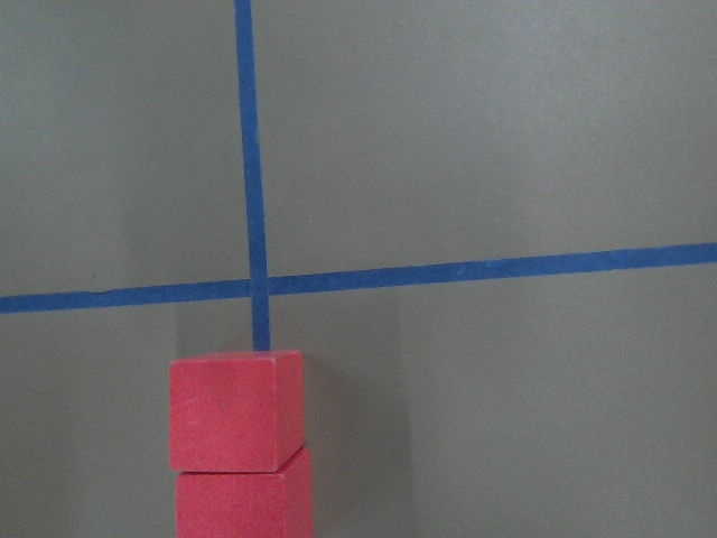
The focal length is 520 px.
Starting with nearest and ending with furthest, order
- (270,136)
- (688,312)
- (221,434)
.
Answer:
(221,434) < (688,312) < (270,136)

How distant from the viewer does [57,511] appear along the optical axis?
293 mm

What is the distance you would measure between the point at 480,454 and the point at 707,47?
0.238 m

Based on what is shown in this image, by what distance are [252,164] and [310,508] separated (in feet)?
0.620

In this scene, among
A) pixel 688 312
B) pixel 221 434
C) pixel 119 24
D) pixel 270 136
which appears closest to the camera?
pixel 221 434

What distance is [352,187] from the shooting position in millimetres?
284

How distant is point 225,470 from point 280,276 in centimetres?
10.3

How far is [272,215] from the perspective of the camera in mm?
289

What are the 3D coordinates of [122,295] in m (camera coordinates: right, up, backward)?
(-0.136, -0.016, -0.299)

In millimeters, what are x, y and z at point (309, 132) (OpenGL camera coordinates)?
(-27, 75, -290)

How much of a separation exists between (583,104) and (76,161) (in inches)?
11.43

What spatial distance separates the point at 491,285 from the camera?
0.269m

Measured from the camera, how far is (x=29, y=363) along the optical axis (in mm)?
304

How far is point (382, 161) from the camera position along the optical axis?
0.927 feet

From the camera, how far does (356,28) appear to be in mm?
291

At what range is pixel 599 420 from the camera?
25.6 centimetres

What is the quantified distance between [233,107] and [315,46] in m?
0.058

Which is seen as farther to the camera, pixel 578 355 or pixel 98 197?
pixel 98 197

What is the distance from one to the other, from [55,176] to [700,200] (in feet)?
1.176

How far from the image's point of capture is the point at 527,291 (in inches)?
10.47

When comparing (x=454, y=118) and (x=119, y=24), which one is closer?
(x=454, y=118)

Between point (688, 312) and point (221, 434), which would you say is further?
point (688, 312)

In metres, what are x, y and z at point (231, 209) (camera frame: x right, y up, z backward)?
(-0.072, 0.033, -0.293)
